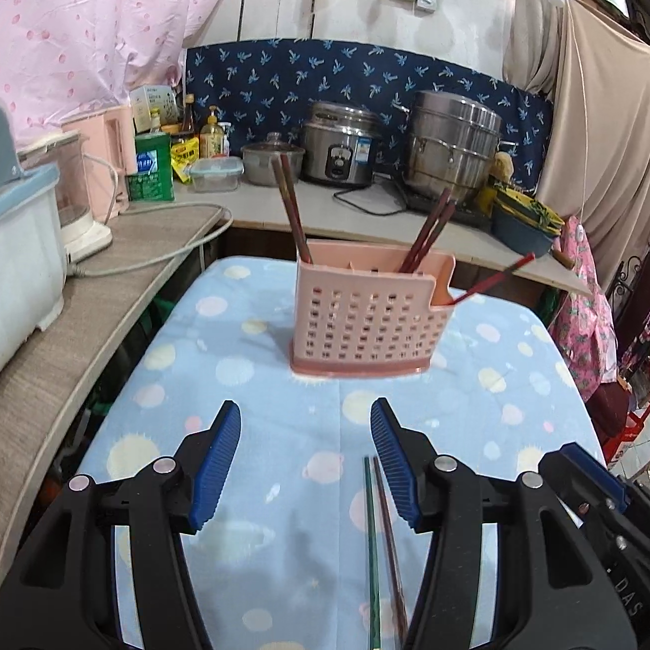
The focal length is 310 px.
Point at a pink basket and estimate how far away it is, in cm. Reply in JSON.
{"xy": [365, 319], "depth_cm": 31.8}
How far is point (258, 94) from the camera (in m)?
0.903
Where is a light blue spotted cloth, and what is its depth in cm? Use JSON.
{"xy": [279, 560], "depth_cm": 20.5}
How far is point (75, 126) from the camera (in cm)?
37.3
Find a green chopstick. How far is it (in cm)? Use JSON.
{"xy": [368, 475], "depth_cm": 27.3}
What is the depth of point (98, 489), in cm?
6.3
